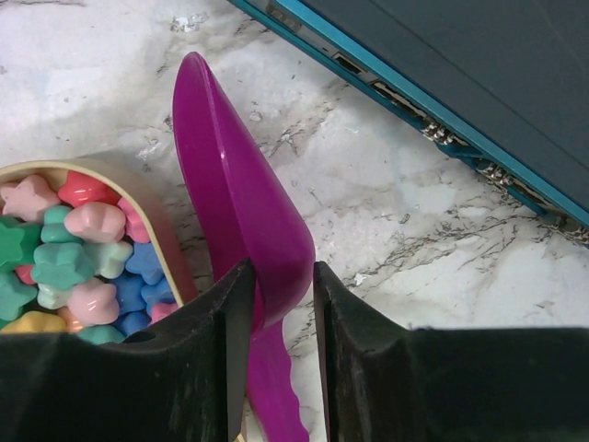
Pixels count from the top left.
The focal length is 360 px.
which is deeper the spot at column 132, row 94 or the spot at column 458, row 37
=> the spot at column 132, row 94
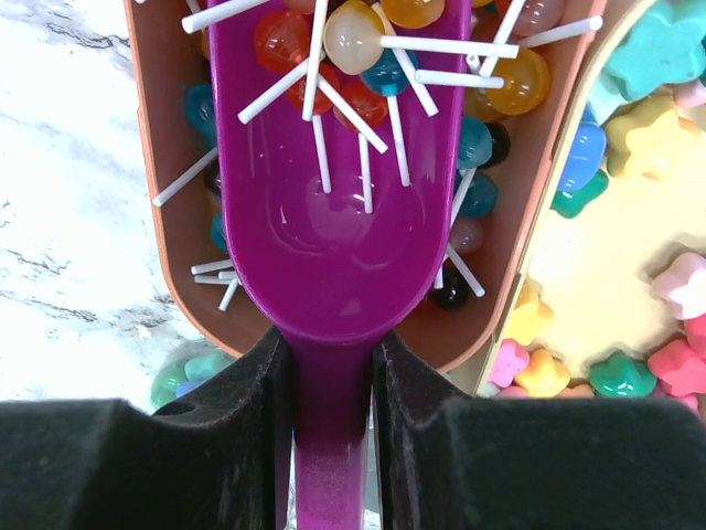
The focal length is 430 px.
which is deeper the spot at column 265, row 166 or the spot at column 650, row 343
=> the spot at column 650, row 343
